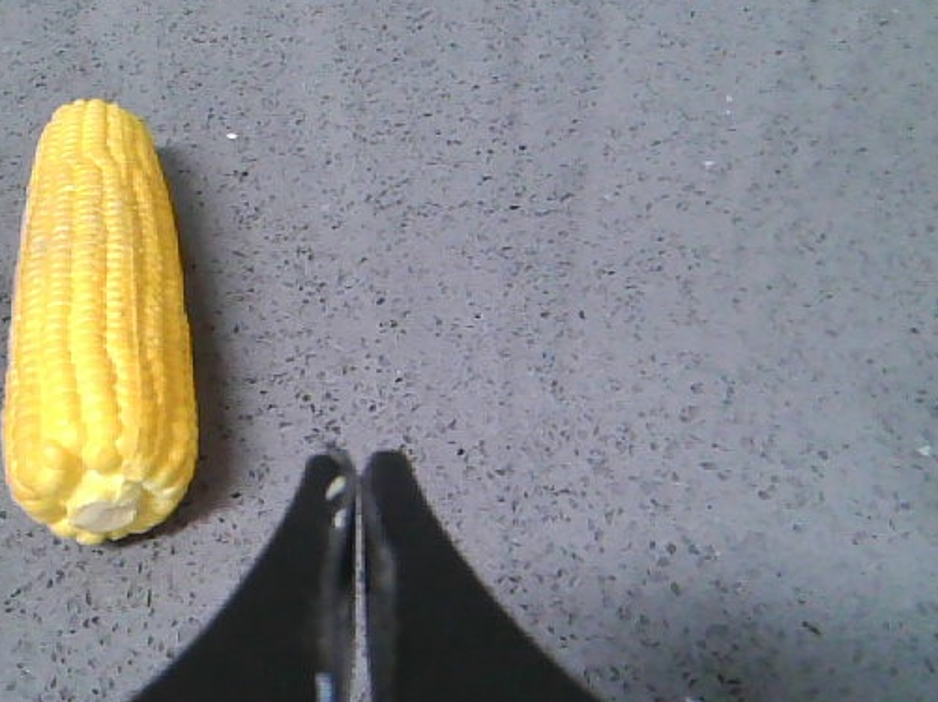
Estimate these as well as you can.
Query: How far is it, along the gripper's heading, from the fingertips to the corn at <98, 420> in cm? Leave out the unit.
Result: 10
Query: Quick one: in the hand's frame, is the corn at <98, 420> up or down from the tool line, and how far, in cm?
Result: 4 down
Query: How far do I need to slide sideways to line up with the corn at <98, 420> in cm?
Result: 6 left
